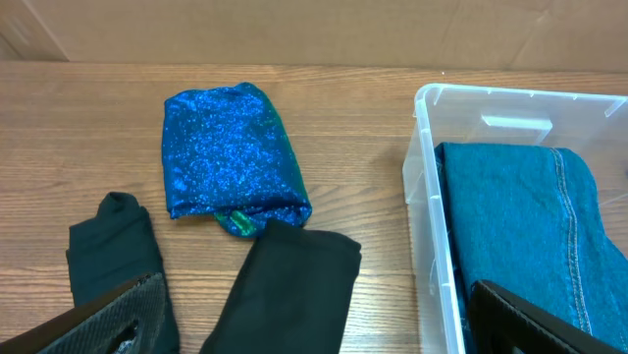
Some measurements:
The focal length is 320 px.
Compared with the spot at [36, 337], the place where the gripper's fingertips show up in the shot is higher.
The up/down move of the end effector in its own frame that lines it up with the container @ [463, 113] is 0.029 m down.
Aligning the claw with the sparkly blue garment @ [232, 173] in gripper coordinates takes 0.102 m left and 0.096 m down.
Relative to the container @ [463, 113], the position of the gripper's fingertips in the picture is lower.
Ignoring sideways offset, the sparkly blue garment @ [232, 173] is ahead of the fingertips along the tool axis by 0.284 m.
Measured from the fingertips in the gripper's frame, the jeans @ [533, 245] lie 0.233 m right, 0.141 m down and 0.201 m forward.
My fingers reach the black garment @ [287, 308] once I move 0.028 m left, 0.188 m down and 0.160 m forward.
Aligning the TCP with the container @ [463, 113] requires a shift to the right.
